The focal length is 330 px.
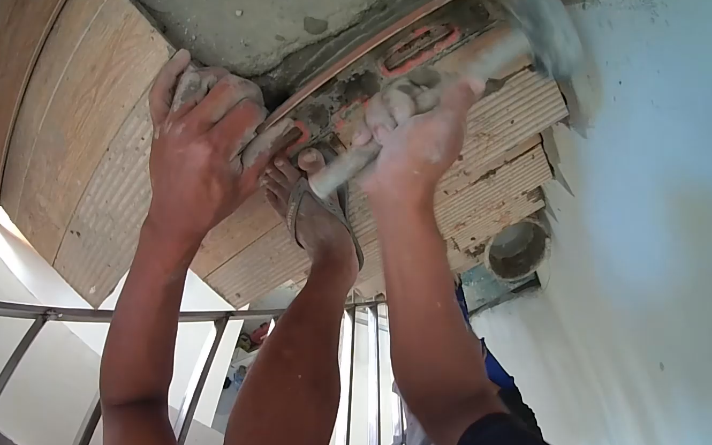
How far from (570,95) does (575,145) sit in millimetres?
136

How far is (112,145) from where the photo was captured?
0.826 ft

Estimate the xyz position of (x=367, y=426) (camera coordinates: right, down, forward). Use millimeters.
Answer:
(37, 580, 810)

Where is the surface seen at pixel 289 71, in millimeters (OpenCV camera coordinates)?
(-58, -134, 265)

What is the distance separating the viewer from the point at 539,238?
1237 millimetres

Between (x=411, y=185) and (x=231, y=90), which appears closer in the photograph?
(x=231, y=90)

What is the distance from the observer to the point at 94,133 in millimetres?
242

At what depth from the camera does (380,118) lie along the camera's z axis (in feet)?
0.841

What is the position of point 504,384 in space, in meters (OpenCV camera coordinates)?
(0.646, 0.688, 1.188)

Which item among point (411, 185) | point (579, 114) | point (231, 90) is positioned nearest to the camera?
point (231, 90)

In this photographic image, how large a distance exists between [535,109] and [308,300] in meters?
0.437

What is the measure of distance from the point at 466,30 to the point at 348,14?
0.217m

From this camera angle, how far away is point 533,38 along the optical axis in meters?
0.226

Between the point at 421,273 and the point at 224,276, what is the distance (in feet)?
1.595

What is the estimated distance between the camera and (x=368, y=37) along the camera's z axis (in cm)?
24.9

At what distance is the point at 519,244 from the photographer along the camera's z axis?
4.276ft

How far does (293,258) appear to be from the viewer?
595 mm

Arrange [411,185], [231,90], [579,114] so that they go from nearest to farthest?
[231,90]
[411,185]
[579,114]

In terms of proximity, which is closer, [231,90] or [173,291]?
[231,90]

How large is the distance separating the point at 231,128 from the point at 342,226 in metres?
0.286

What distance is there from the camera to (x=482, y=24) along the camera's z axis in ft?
1.162

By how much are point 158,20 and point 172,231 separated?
0.191m
